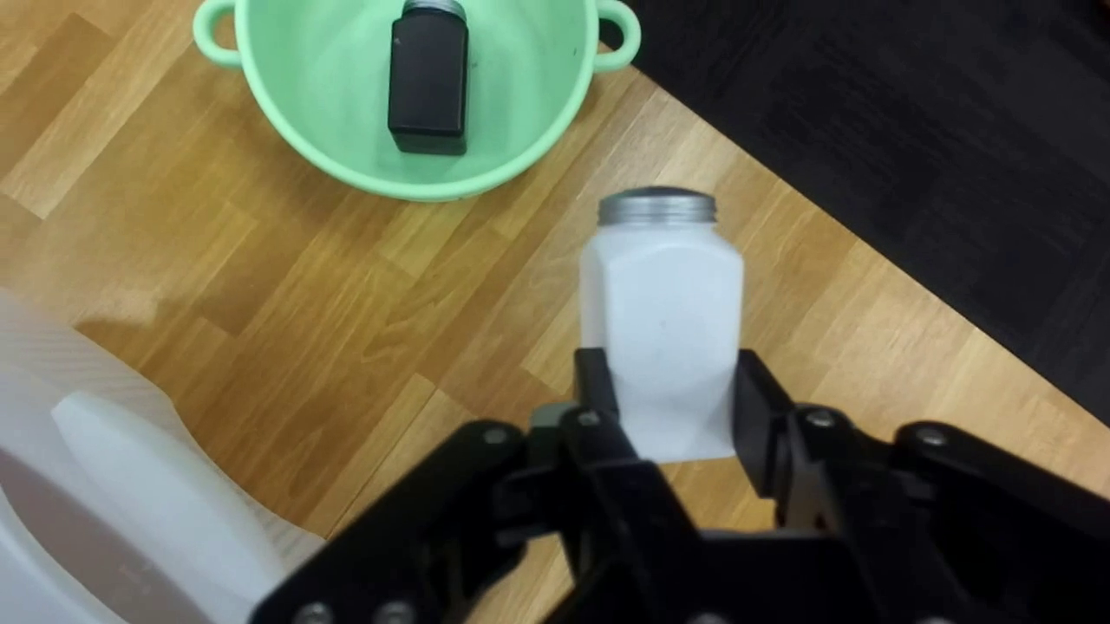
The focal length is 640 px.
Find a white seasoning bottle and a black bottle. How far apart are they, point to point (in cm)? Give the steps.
White seasoning bottle: at (661, 269), depth: about 15.3 cm
Black bottle: at (429, 29), depth: about 29.4 cm
Offset in the image plane: about 14.7 cm
Depth offset = 29.4 - 15.3 = 14.1 cm
Distance = sqrt(offset in the image plane^2 + depth offset^2) = sqrt(14.7^2 + 14.1^2) = 20.4 cm
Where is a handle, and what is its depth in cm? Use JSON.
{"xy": [603, 63], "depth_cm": 29.2}
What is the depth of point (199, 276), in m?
0.32
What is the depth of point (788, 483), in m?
0.13
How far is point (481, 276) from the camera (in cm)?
33.2
